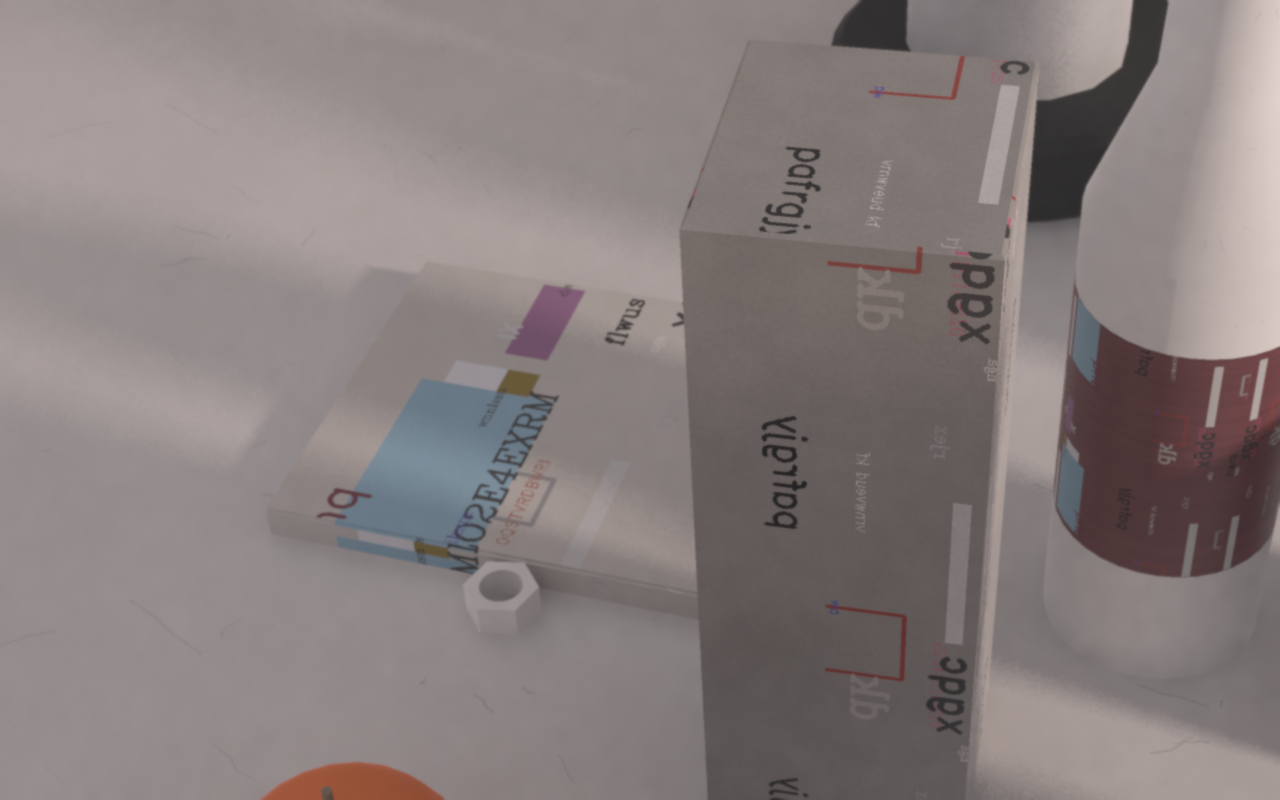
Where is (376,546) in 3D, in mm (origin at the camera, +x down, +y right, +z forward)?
(44, -79, 642)

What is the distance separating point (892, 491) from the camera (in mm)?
454

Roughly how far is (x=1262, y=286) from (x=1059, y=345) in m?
0.200

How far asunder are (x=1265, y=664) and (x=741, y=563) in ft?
0.633

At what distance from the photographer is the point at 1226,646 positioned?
1.935ft

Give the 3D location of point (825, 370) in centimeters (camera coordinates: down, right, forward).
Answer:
(-0.6, 3.8, 43.7)

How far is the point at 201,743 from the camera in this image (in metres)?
0.592

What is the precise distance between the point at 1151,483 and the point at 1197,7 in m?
0.129

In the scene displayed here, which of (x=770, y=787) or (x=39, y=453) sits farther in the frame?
(x=39, y=453)

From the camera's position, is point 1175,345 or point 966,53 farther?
point 966,53

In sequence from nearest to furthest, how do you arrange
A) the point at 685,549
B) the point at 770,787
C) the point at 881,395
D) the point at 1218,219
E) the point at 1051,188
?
the point at 881,395 → the point at 1218,219 → the point at 770,787 → the point at 685,549 → the point at 1051,188

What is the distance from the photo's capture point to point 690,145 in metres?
0.802

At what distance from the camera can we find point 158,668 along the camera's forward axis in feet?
2.015

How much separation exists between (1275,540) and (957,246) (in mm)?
262

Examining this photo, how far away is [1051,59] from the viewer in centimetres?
73.9

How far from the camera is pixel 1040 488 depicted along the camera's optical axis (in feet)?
2.138

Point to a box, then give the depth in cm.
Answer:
(853, 414), 44.3 cm

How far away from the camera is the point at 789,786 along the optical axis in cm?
52.6
